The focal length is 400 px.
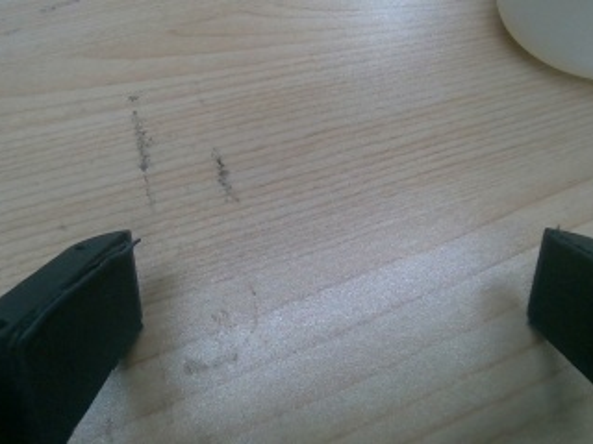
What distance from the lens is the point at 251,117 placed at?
12.4cm

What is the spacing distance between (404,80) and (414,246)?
5.9cm

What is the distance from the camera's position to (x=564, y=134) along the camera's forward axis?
0.122 meters

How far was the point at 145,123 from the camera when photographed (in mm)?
123

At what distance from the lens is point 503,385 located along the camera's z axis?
91mm

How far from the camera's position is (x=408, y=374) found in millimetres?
92

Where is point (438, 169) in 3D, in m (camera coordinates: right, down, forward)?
(0.041, -0.015, 0.116)

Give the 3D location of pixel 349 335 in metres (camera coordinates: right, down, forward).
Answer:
(0.012, 0.027, 0.096)

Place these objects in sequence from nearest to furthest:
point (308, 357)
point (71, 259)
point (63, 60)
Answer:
point (71, 259) → point (308, 357) → point (63, 60)

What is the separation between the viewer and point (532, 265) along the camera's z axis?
0.104m

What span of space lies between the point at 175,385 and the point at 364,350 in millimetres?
44

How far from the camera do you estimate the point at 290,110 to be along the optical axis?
125 millimetres

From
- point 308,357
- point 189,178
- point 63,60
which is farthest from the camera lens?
point 63,60

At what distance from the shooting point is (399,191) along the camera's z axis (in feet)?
0.371

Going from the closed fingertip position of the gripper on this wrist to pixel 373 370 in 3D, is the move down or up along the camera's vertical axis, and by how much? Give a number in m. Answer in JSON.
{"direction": "down", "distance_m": 0.027}

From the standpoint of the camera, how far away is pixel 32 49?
0.450 ft

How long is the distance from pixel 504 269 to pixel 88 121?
127 mm

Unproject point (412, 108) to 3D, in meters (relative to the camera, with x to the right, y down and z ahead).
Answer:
(0.036, -0.036, 0.126)

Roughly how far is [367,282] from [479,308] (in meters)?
0.028

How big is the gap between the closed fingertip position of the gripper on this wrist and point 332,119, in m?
0.040

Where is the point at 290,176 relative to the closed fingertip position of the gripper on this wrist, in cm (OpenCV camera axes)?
(-1.0, -2.0, 0.1)

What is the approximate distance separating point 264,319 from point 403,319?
0.110ft

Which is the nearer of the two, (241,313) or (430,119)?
(241,313)

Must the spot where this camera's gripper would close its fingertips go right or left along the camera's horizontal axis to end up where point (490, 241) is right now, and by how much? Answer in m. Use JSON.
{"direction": "right", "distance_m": 0.043}

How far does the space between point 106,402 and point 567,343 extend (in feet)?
0.318

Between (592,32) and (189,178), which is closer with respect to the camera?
(189,178)
